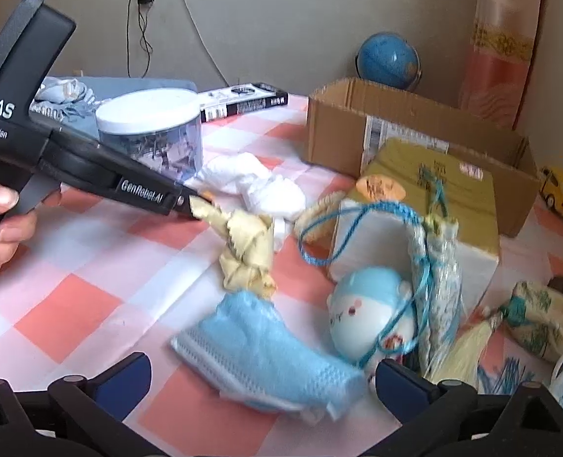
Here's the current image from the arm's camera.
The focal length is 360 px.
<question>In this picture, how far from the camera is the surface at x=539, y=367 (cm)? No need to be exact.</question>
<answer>Roughly 18 cm.</answer>
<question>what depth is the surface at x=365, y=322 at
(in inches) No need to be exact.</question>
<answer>Roughly 6 in from the viewpoint.</answer>
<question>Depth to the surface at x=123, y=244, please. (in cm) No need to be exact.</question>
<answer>Its depth is about 25 cm.</answer>
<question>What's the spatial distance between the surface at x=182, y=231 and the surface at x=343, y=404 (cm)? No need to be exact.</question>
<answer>18 cm or so.</answer>
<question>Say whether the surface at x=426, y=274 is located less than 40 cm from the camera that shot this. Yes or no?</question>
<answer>yes</answer>
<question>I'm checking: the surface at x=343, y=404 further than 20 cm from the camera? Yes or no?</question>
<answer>no</answer>
